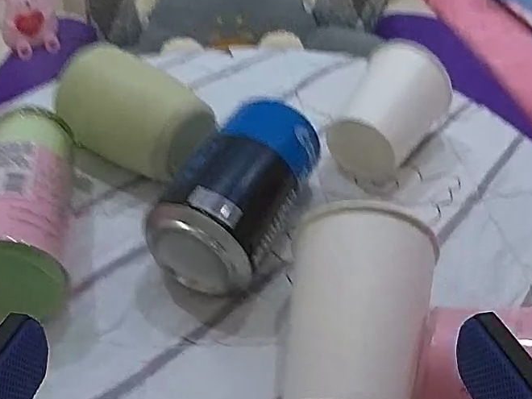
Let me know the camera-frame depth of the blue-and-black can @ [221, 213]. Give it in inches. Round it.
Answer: 10 in.
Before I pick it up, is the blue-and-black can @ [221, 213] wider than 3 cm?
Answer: Yes.
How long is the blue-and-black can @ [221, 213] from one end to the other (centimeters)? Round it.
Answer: 12 cm.
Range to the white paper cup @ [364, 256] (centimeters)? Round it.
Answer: 20 cm.
